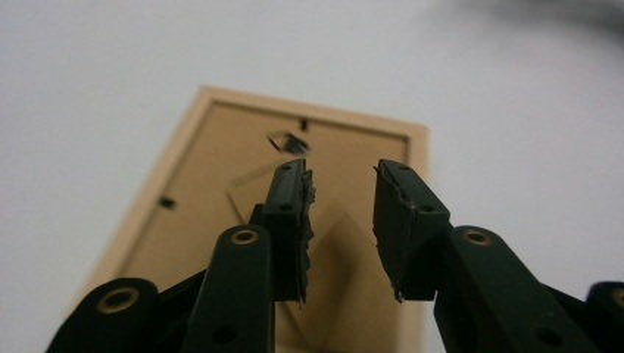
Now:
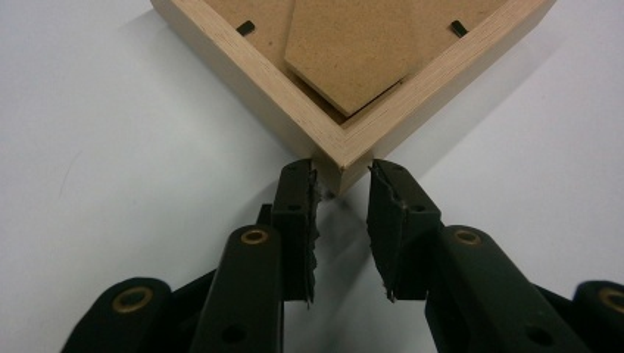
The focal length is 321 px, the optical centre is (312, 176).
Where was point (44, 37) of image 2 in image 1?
out of view
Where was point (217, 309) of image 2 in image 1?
on the gripper
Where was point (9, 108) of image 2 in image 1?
out of view
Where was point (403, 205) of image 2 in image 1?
on the gripper
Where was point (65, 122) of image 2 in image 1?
out of view
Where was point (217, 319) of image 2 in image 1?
on the gripper
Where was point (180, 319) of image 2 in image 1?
on the gripper
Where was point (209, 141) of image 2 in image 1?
hidden
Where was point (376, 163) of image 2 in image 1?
on the gripper
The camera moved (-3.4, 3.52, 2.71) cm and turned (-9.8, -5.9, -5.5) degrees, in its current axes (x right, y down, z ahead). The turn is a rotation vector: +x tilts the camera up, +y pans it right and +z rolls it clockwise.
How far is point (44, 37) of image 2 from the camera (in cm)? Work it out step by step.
Match in image 1: out of view, so can't triangulate
Depth ≈ 14.9 cm
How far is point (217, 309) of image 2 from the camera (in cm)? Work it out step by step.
Match in image 1: it moves with the camera, so can't triangulate
Depth ≈ 5.1 cm
